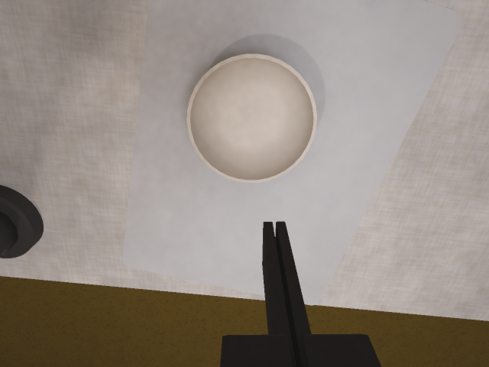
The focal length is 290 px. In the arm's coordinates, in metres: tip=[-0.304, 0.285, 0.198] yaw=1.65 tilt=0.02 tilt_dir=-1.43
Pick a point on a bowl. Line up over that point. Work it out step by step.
Bowl: pixel (251, 118)
Going straight down, the gripper lands at: (258, 116)
Error right in the picture ≈ -0.007 m
Error up in the picture ≈ -0.001 m
Picture right, in the arm's axes = (cos(yaw), sin(yaw)) = (cos(1.65), sin(1.65)) = (-0.079, 0.997)
Picture up, in the arm's axes = (-sin(yaw), cos(yaw)) = (-0.997, -0.079)
Move = error right × picture right + error up × picture up = -0.007 × (-0.079, 0.997) + (-0.001) × (-0.997, -0.079) = (0.002, -0.007) m
Goal = tip + move = (-0.304, 0.285) + (0.002, -0.007) = (-0.302, 0.278) m
Distance to move = √(0.002² + (-0.007)²) = 0.007 m
Already lined up (within 0.02 m)? 0.007 < 0.02, so yes
